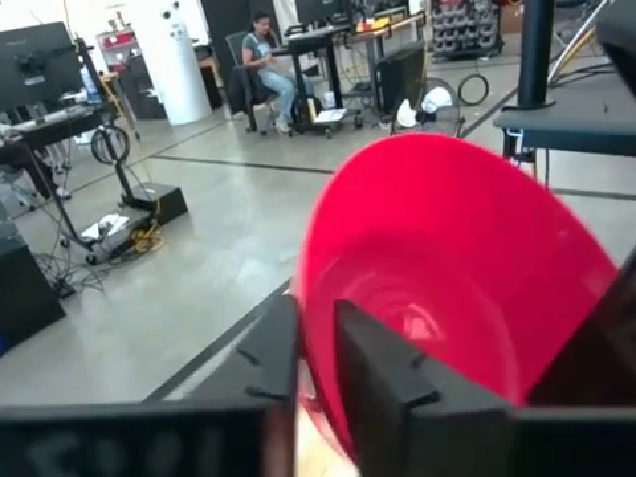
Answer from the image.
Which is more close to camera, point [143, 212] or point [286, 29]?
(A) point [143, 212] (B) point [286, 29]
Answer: A
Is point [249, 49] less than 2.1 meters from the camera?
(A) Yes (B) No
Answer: B
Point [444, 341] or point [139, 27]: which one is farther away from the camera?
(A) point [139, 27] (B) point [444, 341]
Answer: A
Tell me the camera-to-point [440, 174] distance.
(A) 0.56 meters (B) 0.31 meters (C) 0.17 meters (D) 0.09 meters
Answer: C
